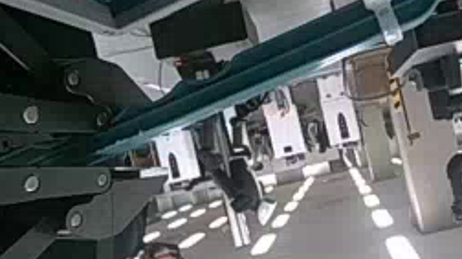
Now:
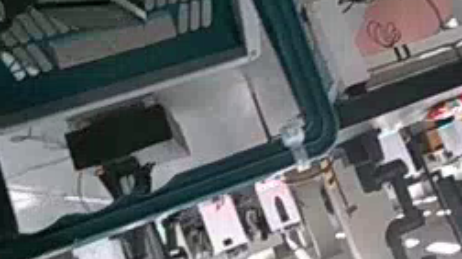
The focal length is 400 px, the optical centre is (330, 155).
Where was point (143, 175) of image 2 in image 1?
[217, 68]
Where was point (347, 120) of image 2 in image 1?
[431, 39]
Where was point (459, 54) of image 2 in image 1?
out of view
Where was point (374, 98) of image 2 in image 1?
out of view
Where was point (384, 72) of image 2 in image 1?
out of view
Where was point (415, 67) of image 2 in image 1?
out of view
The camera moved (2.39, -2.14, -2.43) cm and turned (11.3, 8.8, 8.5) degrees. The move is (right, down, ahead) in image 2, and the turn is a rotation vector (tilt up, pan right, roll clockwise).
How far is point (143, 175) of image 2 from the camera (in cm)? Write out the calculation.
In image 1: (217, 68)
Lens distortion: small
With the camera's turn undone = (217, 68) rotated by (-11.3, -8.8, -8.5) degrees = (144, 168)
Parallax in y = 168 − 175 = -7 px, too small to triangulate
Depth by eye ≈ 252.2 cm
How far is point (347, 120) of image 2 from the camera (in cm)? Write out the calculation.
In image 1: (431, 39)
Lens distortion: small
With the camera's turn undone = (431, 39) rotated by (-11.3, -8.8, -8.5) degrees = (354, 114)
Parallax in x = 354 − 347 = 7 px, too small to triangulate
Depth by eye ≈ 147.1 cm
